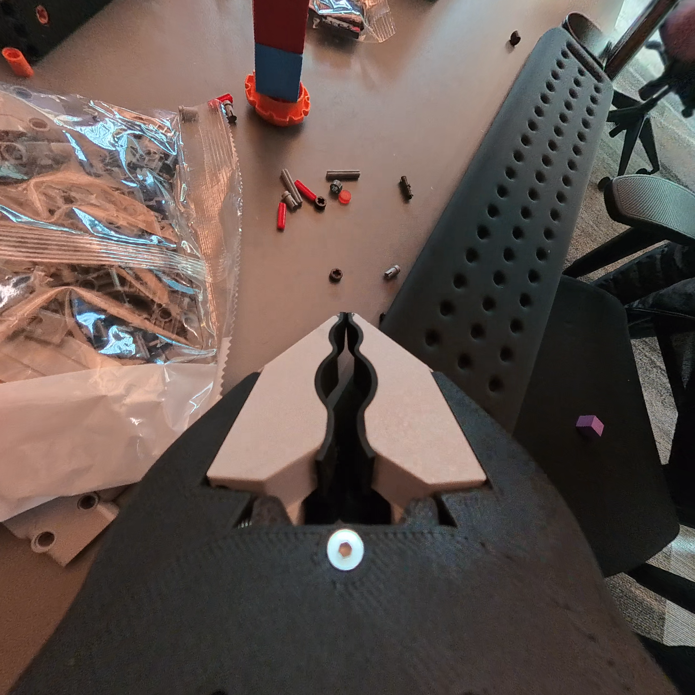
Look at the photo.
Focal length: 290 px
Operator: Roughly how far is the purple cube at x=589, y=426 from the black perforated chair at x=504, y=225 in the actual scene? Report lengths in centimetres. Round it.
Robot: about 48 centimetres
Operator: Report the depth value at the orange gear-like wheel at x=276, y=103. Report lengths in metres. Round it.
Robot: about 0.18 metres
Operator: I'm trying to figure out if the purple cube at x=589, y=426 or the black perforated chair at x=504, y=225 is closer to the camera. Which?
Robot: the black perforated chair
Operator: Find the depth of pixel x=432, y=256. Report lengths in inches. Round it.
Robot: about 7 inches
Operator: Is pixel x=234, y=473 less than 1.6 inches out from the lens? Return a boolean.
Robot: false
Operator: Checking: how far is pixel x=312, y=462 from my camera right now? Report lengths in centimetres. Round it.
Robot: about 7 centimetres
